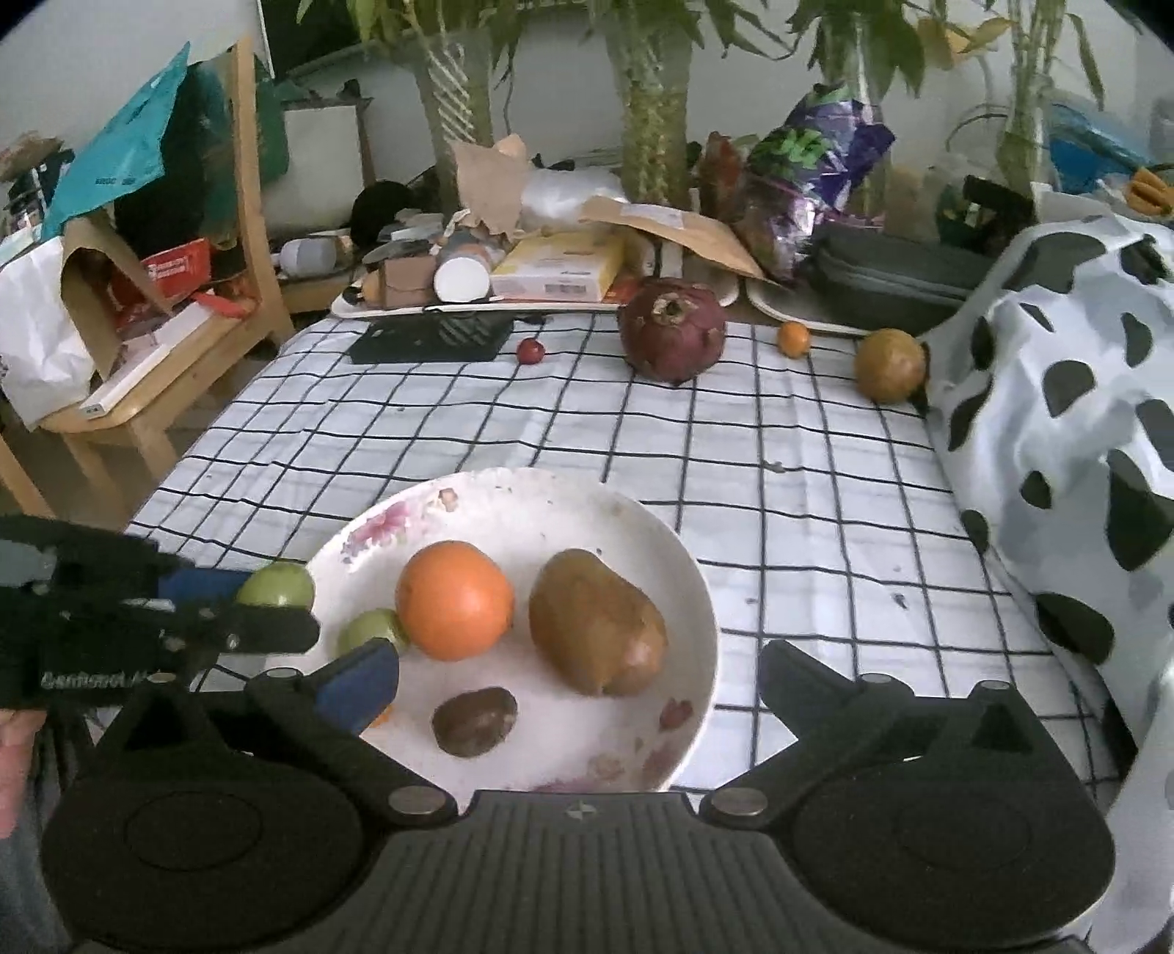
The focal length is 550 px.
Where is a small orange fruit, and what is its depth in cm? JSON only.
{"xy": [454, 597], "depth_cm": 21.2}
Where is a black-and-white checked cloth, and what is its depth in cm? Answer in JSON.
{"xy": [808, 498], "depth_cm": 29.8}
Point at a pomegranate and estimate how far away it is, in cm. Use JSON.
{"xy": [674, 323], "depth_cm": 34.5}
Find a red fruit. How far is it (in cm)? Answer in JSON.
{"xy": [532, 352], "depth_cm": 41.8}
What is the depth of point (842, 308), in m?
0.399
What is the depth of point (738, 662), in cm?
23.3
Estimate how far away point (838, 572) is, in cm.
26.0
